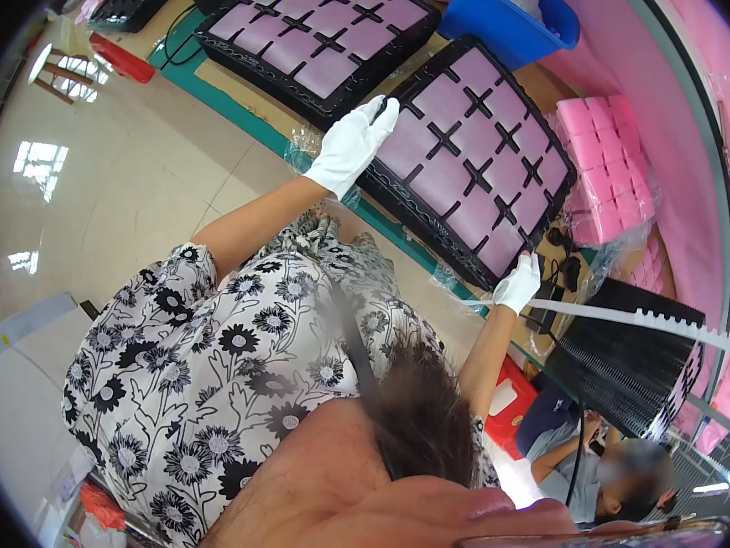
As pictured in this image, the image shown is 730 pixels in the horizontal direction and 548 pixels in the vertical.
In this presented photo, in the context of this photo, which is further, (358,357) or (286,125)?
(286,125)

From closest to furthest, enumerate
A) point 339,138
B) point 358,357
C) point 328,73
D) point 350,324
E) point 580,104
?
point 358,357 → point 350,324 → point 339,138 → point 328,73 → point 580,104

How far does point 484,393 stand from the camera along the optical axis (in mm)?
372

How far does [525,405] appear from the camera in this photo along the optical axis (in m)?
1.143

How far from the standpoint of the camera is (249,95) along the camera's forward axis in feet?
1.529

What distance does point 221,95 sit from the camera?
0.455 metres

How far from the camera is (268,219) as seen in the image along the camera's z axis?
31.6 centimetres

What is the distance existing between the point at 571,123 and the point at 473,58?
280 millimetres

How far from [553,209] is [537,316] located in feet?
0.946

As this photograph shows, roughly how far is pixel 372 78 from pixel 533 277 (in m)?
0.432

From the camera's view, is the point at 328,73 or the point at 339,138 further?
the point at 328,73

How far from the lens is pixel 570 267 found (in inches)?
23.96

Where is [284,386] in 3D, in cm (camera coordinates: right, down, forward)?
(-4.8, 6.6, 15.3)

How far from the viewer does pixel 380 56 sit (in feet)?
1.259

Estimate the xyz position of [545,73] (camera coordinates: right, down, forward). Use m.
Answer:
(0.514, -0.596, 0.533)

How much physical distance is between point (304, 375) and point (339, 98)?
417 millimetres

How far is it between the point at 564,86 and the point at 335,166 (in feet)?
2.618

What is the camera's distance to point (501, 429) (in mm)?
1123

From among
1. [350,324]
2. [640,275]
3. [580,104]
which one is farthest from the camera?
[640,275]

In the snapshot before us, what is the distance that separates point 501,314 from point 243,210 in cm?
39.6

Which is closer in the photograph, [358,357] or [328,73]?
[358,357]

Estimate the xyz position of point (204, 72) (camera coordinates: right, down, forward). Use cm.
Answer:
(-37.4, -45.5, 43.3)

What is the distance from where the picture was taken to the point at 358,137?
30.8 centimetres
